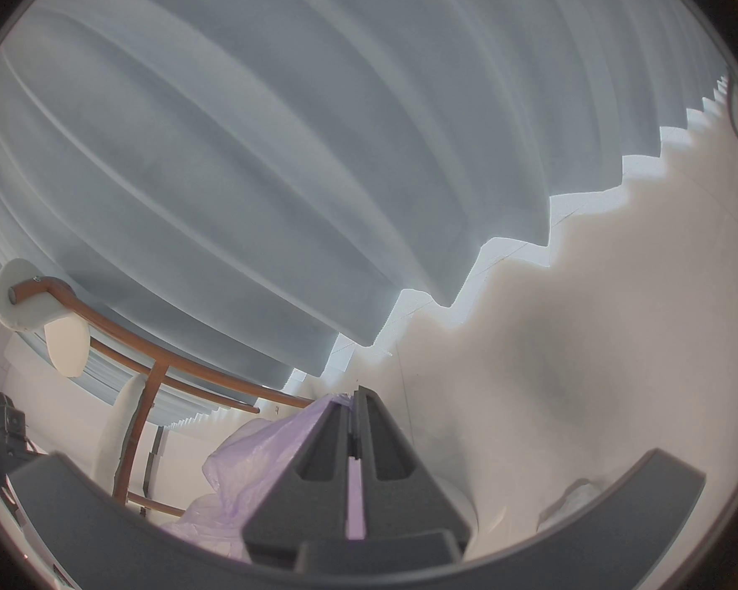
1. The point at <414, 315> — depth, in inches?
Approx. 19.3 inches
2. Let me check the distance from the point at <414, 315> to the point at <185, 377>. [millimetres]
Approx. 747 millimetres
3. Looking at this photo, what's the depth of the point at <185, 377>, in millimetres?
Approx. 551 millimetres
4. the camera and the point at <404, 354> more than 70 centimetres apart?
No
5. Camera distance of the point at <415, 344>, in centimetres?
Approx. 45.2 centimetres
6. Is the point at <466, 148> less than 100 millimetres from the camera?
No
